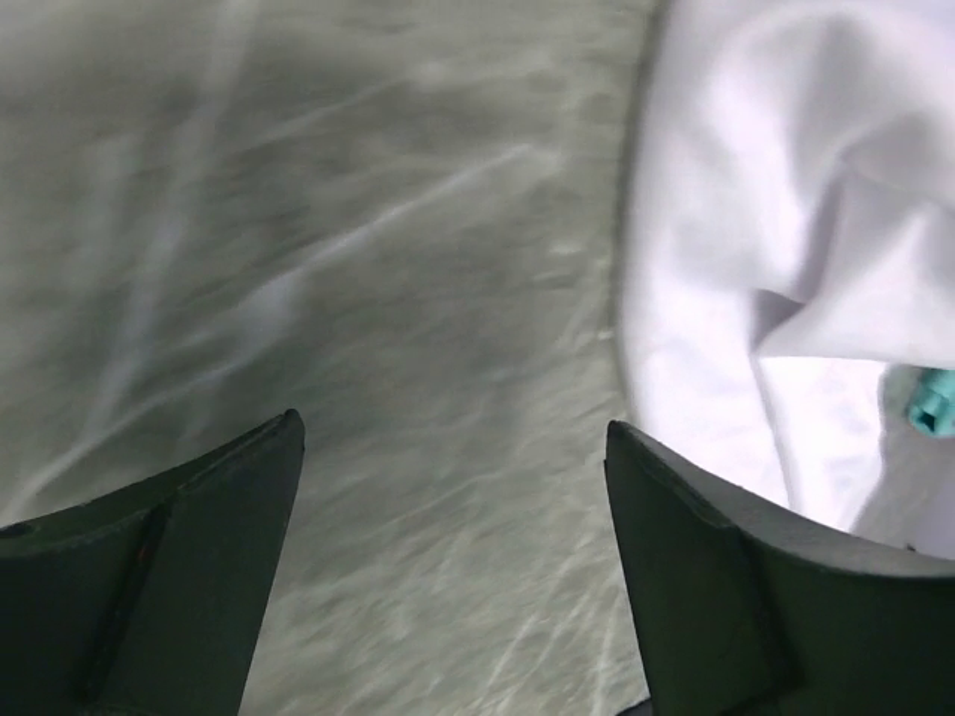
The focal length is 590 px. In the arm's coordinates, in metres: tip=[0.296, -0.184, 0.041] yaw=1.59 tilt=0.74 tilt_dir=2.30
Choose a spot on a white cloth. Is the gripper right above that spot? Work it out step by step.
White cloth: pixel (791, 237)
Spot straight below the gripper: (398, 386)
Error right in the picture ≈ 0.135 m
Error up in the picture ≈ 0.035 m
Picture right, in the arm's axes = (cos(yaw), sin(yaw)) = (cos(1.59), sin(1.59)) = (-0.019, 1.000)
Picture up, in the arm's axes = (-sin(yaw), cos(yaw)) = (-1.000, -0.019)
Move = error right × picture right + error up × picture up = 0.135 × (-0.019, 1.000) + 0.035 × (-1.000, -0.019) = (-0.038, 0.134) m
Goal = tip + move = (0.296, -0.184) + (-0.038, 0.134) = (0.258, -0.050) m
Length of the move = √((-0.038)² + 0.134²) = 0.139 m
Lined up (within 0.02 m)? 0.139 ≥ 0.02, so no
